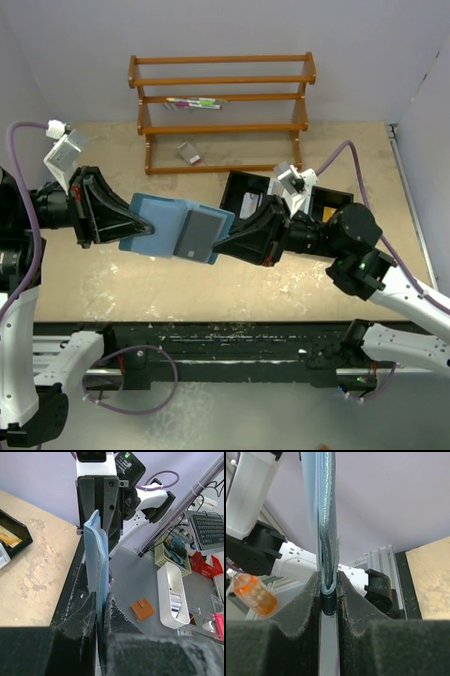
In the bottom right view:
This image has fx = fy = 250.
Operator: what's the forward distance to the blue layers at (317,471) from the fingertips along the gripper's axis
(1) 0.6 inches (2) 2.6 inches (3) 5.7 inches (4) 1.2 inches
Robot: 4
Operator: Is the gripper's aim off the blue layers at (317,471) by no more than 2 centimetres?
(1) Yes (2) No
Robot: 2
